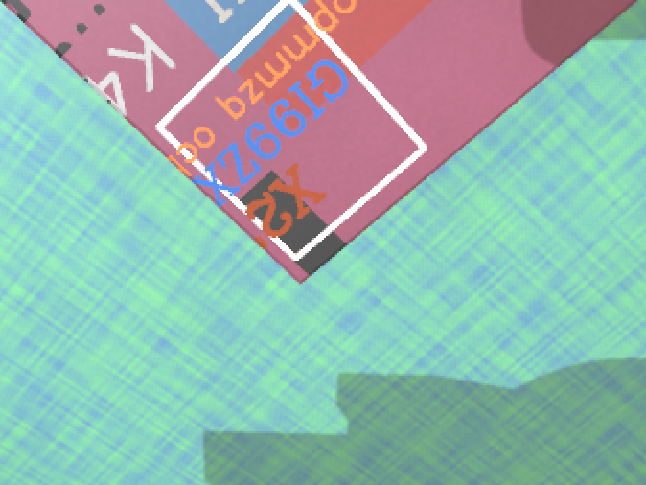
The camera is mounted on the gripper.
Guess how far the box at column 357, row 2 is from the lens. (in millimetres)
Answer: about 116 mm
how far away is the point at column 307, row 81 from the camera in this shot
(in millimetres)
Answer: about 120 mm
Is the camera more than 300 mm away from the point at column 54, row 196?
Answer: nope
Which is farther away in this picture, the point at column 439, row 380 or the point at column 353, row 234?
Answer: the point at column 439, row 380
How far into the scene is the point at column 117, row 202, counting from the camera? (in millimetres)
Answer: about 175 mm
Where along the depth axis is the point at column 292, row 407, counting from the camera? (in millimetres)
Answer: about 198 mm
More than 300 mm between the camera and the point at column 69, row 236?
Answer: nope
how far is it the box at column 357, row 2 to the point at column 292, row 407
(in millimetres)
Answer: about 109 mm
